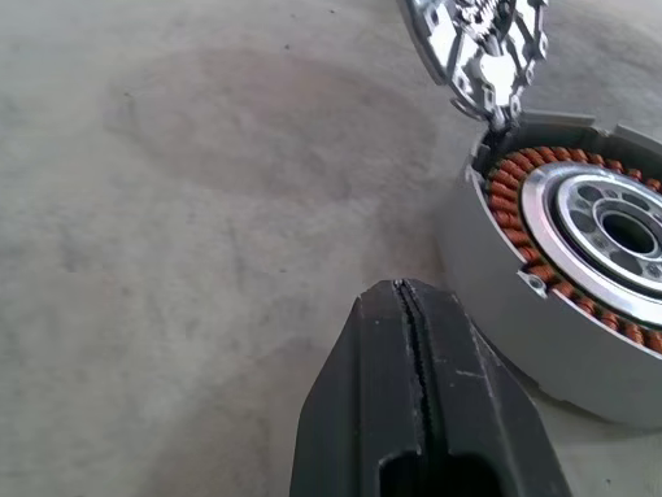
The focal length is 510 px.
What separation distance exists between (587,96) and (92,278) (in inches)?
8.80

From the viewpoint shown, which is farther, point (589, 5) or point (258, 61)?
point (589, 5)

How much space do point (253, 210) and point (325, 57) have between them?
0.094 metres

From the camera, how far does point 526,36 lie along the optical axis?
5.96 inches

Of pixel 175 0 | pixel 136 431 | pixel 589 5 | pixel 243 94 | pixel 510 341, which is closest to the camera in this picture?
pixel 136 431

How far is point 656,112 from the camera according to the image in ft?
0.782

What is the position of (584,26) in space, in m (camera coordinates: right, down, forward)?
(0.153, -0.135, 0.302)

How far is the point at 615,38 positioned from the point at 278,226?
27.9 centimetres

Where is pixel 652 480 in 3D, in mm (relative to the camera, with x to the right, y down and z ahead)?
(67, 49, 102)

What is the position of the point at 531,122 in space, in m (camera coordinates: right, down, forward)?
(0.057, -0.036, 0.144)

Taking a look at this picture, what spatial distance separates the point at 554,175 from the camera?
0.443ft

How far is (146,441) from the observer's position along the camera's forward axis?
8.9cm

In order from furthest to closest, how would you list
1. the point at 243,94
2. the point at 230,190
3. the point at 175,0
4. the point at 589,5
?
the point at 589,5 > the point at 175,0 > the point at 243,94 > the point at 230,190

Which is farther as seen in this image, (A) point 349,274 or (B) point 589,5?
(B) point 589,5

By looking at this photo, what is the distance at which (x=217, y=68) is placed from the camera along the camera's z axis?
177 mm

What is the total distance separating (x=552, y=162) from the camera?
14.0 cm

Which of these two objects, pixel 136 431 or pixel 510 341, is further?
pixel 510 341

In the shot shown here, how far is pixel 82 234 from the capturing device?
0.116 m

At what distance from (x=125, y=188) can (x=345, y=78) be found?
9.7 centimetres

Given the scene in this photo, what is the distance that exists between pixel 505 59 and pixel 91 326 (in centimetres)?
12.3

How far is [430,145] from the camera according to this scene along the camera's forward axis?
17.4 cm

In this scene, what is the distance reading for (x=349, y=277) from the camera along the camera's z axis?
0.408 ft

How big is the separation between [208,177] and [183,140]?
17 millimetres
